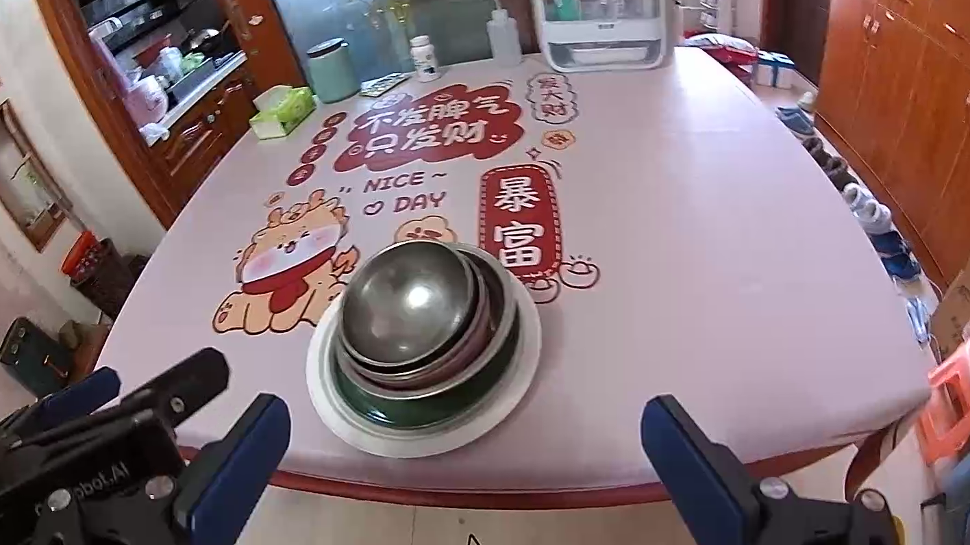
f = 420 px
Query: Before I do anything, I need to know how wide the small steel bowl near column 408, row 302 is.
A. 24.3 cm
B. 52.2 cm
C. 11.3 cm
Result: C
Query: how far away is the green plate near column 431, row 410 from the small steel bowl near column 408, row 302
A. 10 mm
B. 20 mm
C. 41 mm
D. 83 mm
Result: D
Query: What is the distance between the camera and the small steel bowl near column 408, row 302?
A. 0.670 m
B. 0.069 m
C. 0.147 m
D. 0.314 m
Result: D
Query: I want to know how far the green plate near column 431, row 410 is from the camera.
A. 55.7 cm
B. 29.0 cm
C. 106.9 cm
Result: B
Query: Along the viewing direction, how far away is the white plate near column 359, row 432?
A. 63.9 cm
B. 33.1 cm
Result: B
